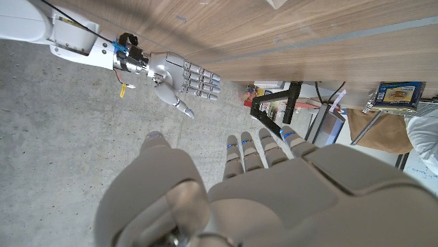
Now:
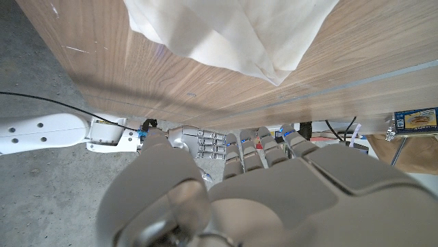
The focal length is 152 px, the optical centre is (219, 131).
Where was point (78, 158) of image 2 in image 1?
[50, 77]
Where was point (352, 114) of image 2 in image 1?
[342, 78]
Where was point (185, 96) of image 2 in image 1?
[173, 20]
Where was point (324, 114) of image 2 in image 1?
[316, 73]
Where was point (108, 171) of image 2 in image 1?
[87, 98]
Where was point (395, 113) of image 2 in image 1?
[380, 85]
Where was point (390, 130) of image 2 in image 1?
[369, 102]
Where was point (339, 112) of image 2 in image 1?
[331, 73]
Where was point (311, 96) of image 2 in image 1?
[309, 45]
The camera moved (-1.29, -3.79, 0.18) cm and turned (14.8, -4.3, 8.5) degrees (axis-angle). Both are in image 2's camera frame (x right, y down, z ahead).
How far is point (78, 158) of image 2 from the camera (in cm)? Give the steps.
In image 1: (50, 77)
Lens distortion: small, but non-square pixels can throw off triangulation
Depth by eye ~ 64.6 cm
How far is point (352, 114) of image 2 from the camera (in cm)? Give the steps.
In image 1: (342, 78)
Lens distortion: small, but non-square pixels can throw off triangulation
Depth by eye ~ 46.2 cm
